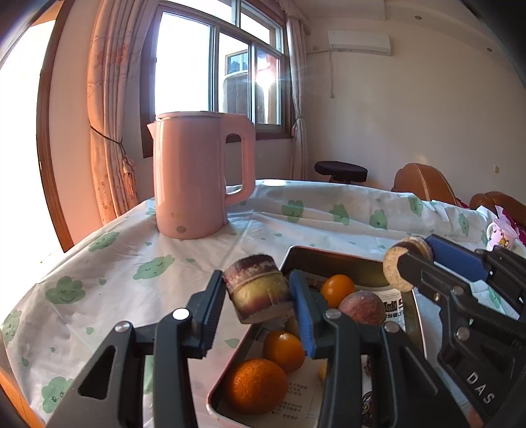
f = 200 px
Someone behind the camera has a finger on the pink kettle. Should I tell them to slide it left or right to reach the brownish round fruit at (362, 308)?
right
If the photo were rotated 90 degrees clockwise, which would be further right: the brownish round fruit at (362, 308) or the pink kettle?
the pink kettle
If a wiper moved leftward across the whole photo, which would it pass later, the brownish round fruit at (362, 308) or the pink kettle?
the pink kettle
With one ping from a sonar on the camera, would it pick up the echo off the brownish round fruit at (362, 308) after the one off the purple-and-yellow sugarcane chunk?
yes
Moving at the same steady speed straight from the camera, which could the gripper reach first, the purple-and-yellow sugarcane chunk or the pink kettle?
the purple-and-yellow sugarcane chunk
